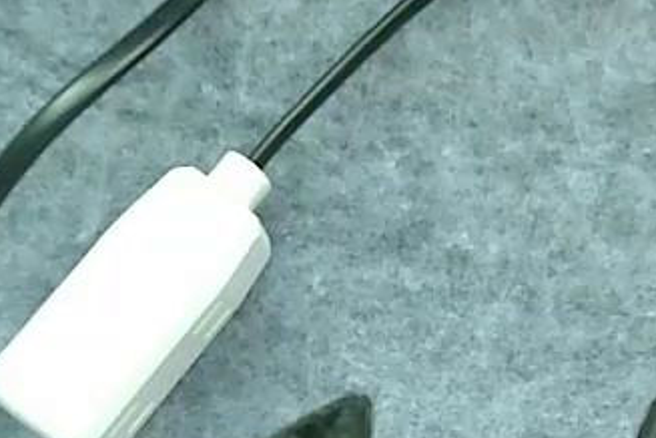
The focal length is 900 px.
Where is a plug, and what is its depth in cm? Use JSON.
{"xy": [149, 298], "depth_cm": 14.7}
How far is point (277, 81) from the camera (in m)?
0.179
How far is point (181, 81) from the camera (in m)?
0.178
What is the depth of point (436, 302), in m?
0.176
